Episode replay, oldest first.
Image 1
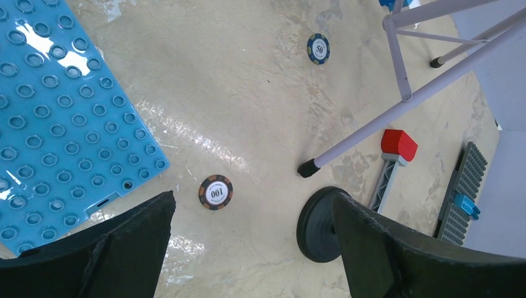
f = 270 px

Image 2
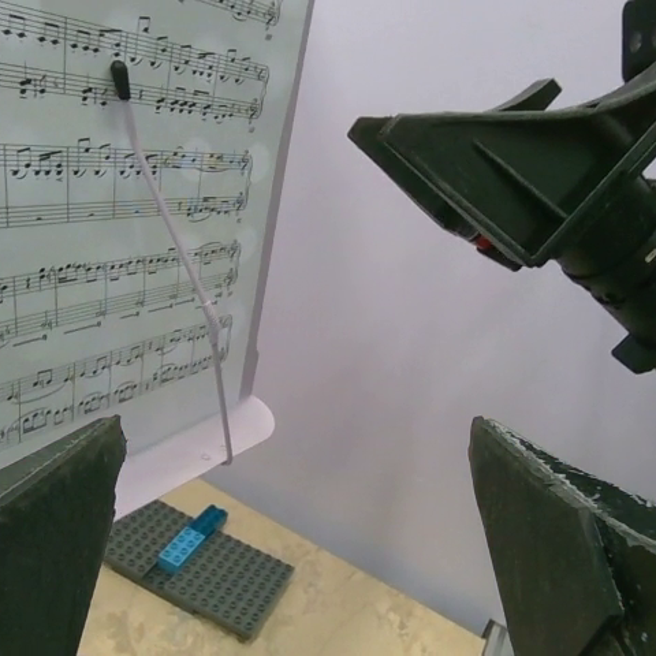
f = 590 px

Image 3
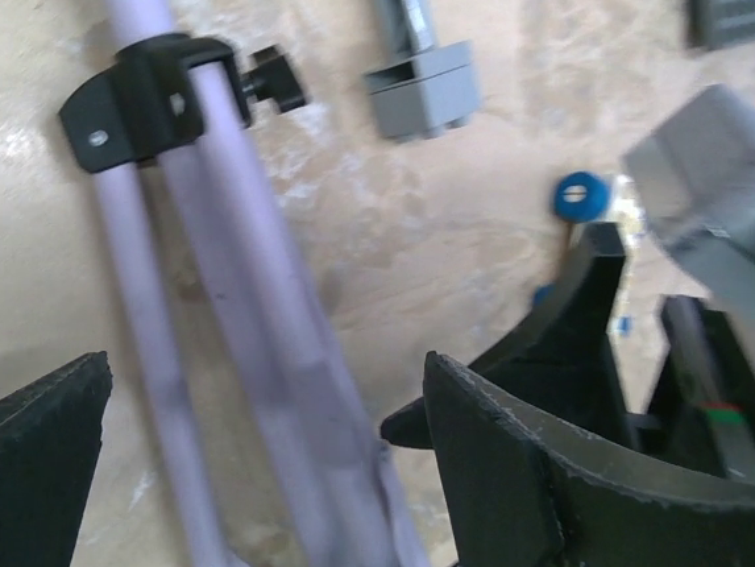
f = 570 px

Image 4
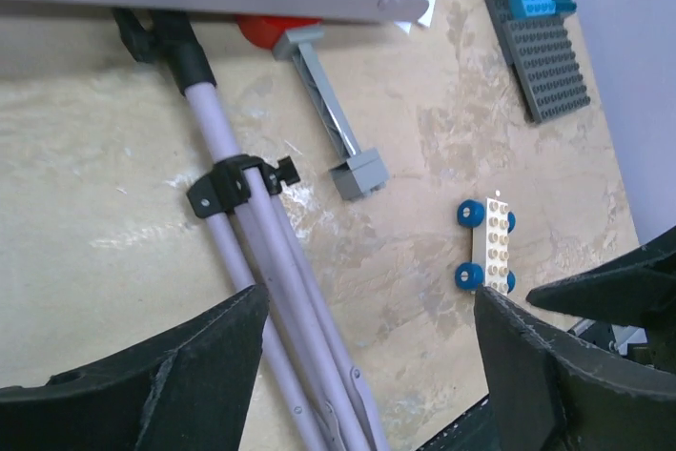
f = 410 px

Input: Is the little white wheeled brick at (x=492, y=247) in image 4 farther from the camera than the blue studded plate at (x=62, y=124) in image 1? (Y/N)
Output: Y
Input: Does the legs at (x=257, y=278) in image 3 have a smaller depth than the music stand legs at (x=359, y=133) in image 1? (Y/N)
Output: Y
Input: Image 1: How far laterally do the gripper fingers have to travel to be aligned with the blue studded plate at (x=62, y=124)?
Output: 14.7 cm left
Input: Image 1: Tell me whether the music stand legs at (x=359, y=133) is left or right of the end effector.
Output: right
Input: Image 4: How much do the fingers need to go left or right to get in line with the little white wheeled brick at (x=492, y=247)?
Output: 10.7 cm right
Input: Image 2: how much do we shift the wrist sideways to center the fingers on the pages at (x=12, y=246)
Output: 10.4 cm left
